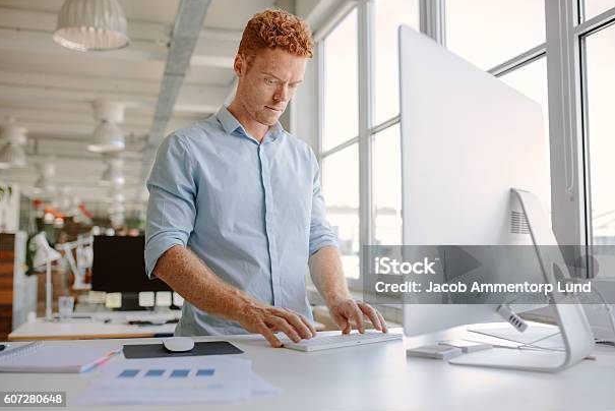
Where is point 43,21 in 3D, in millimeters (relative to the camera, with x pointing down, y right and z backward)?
(-2030, -2924, -6630)

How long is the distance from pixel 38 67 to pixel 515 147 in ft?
27.8

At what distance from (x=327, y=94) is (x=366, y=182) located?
156cm

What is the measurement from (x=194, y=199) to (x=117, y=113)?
7.91 meters

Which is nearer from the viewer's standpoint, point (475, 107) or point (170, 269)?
point (475, 107)

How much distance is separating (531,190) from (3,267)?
6.21m

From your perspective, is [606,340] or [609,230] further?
[609,230]

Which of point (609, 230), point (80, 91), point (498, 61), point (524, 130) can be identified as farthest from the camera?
point (80, 91)

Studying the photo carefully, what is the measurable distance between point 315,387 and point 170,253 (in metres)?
0.67

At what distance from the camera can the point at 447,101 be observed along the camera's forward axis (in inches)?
41.9

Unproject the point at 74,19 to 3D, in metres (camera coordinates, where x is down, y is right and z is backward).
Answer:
(-1.22, -1.54, -3.96)

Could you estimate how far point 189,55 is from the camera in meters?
6.00

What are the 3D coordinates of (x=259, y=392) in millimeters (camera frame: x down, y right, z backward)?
(262, -67, -843)

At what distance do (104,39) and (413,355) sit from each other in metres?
3.84

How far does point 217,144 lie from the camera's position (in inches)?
65.5

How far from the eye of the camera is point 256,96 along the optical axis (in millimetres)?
1621

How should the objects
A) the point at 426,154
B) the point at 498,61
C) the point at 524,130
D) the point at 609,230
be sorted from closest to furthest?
the point at 426,154 → the point at 524,130 → the point at 609,230 → the point at 498,61

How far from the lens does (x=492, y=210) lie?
44.6 inches

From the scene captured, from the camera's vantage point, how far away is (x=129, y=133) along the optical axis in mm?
12419

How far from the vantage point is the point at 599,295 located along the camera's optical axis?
1445mm

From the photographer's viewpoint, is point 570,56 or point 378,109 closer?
point 570,56

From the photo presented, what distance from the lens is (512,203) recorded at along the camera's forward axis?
117cm

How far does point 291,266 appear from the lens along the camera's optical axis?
168 centimetres
